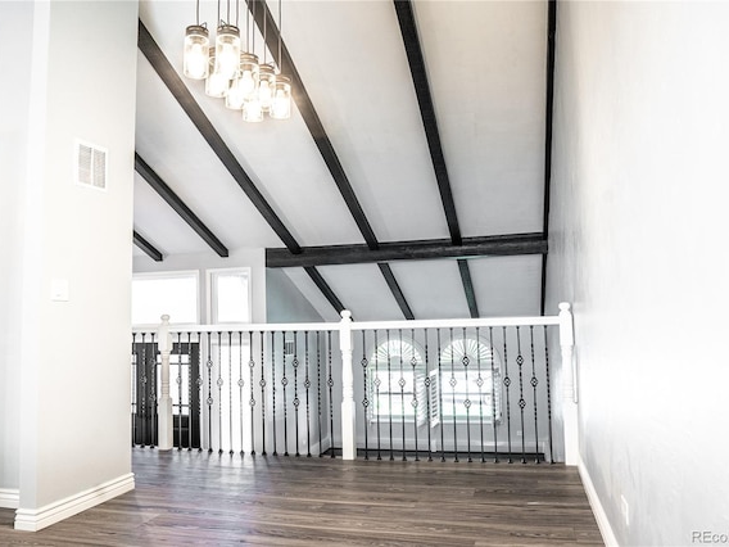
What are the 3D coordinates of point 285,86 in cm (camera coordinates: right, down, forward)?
(-52, -122, 396)

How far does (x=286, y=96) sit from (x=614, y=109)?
236 centimetres

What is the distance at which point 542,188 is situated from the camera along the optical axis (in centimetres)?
653

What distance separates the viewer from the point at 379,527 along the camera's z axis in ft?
9.85

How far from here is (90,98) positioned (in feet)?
11.9

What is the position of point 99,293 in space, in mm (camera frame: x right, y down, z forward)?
(-1603, 120, 3659)

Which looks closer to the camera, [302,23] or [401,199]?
[302,23]

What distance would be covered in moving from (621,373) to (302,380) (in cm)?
812

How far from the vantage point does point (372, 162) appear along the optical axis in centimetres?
622

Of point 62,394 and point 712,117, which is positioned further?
point 62,394

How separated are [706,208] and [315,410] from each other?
9548 millimetres

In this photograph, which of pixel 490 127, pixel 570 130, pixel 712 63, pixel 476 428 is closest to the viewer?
pixel 712 63

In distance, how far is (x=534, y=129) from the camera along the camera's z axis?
566cm

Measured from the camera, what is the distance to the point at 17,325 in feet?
11.3

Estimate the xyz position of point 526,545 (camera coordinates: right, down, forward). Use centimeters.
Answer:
(73, 122, 271)

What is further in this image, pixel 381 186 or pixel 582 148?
pixel 381 186

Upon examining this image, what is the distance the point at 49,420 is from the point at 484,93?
4.14 metres

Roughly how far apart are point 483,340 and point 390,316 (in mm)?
1865

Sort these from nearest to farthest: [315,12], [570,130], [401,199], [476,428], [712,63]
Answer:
1. [712,63]
2. [570,130]
3. [315,12]
4. [401,199]
5. [476,428]

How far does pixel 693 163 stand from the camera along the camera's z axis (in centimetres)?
129

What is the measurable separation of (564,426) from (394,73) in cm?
316

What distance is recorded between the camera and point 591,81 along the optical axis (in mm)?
2807

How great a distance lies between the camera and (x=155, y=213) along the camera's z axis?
7.67 meters
